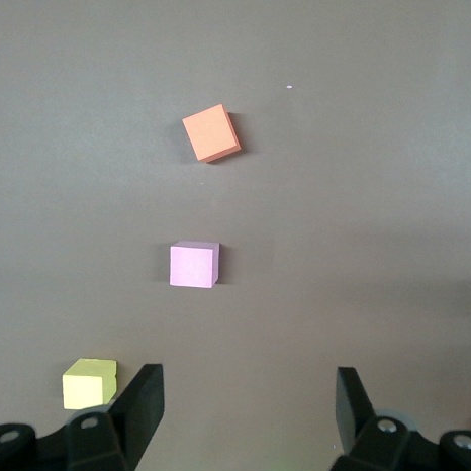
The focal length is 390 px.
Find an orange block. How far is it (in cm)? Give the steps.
Position in the image: (213, 138)
Edge pixels: (202, 111), (221, 157)
Size in pixels = √((221 − 202)² + (157 − 111)²) = 50 px
True size ≈ 6.7 cm
Distance from the camera = focal length × true size ÷ size in pixels = 390 × 6.7 ÷ 50 = 52.3 cm
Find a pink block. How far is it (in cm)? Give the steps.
Position in the image: (193, 258)
Edge pixels: (171, 263), (217, 265)
Size in pixels = √((217 − 171)² + (265 − 263)²) = 46 px
True size ≈ 6.8 cm
Distance from the camera = focal length × true size ÷ size in pixels = 390 × 6.8 ÷ 46 = 57.7 cm
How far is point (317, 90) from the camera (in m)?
0.593
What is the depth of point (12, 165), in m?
0.613
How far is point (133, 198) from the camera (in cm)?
62.1
